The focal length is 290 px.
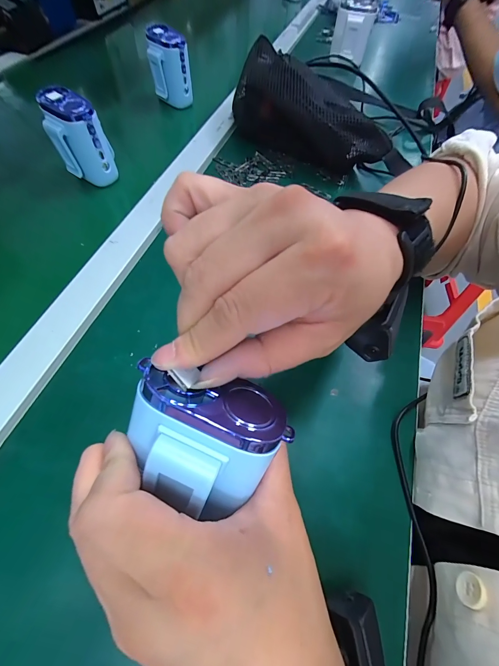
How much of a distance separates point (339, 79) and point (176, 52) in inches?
9.67

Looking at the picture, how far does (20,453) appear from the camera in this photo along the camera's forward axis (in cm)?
21.3

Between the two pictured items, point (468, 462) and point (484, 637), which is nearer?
point (484, 637)

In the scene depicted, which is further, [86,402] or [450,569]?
[86,402]

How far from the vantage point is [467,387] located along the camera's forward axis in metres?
0.18

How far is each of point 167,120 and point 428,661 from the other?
2.262 ft

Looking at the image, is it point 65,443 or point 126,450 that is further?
point 65,443

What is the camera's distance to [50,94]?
0.31 metres

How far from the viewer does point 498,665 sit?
0.13 metres

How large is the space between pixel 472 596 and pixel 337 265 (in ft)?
0.60

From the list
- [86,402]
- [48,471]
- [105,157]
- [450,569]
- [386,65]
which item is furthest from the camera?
[386,65]

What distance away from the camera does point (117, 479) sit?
0.354 ft

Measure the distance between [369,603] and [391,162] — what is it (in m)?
0.43

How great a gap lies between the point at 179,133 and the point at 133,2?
1.734 ft

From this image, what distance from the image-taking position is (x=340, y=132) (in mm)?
344

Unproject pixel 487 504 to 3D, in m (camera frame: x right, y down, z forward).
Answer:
(0.131, 0.095, 0.159)

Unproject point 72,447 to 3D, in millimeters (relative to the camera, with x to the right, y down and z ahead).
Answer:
(-136, 88, 221)

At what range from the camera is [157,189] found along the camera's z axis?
370mm

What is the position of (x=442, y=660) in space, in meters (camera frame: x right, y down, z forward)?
(0.102, 0.173, 0.152)

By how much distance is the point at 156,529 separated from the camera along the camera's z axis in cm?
9.8

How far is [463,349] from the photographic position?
7.57 inches

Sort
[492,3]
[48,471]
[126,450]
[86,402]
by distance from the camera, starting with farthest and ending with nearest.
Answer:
[492,3]
[86,402]
[48,471]
[126,450]

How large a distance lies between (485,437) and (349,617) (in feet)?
0.39
